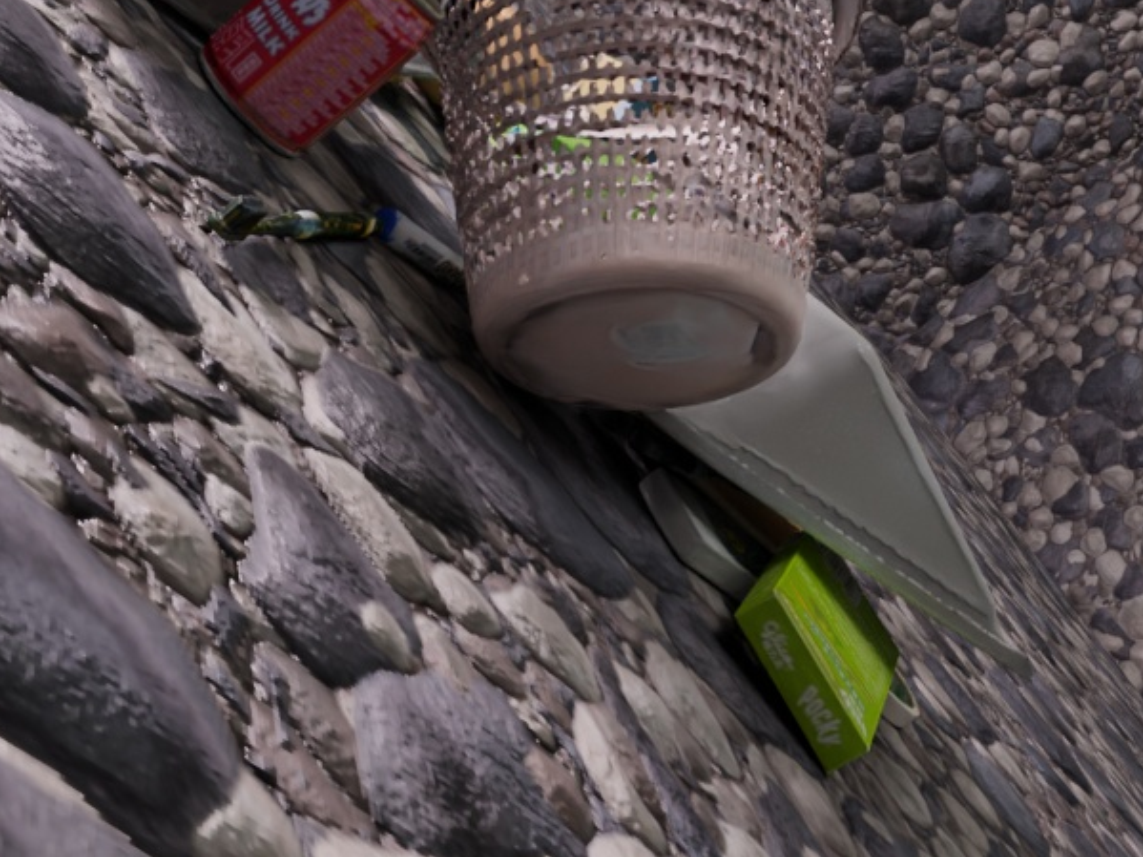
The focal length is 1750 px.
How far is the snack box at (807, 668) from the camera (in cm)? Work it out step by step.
Endpoints: (769, 566), (873, 742)
Actual span ~ 10.1 cm
Span in pixels = sqrt((873 - 769)**2 + (742 - 566)**2) = 204 px
Distance from the camera = focal length * actual span / span in pixels = 1750 * 10.1 / 204 = 86.6 cm
